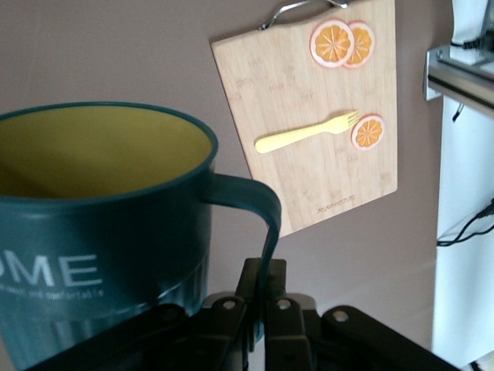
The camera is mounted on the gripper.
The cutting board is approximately 23.9 centimetres in width.
